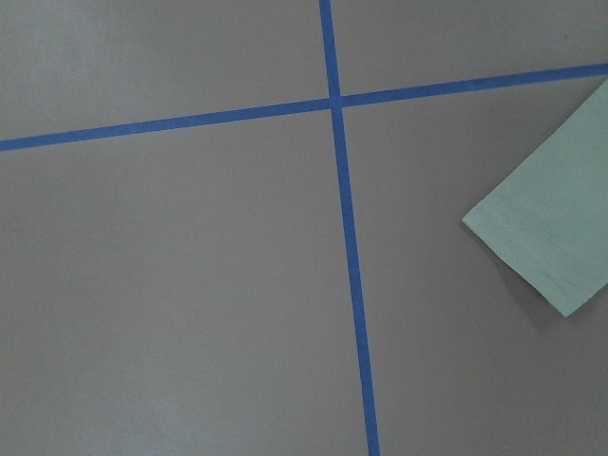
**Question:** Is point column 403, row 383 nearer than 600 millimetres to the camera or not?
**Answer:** Yes.

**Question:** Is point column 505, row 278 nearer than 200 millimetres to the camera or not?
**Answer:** No.

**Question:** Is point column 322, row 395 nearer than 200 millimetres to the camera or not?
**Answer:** No.

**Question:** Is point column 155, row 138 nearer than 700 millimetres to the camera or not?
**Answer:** Yes.

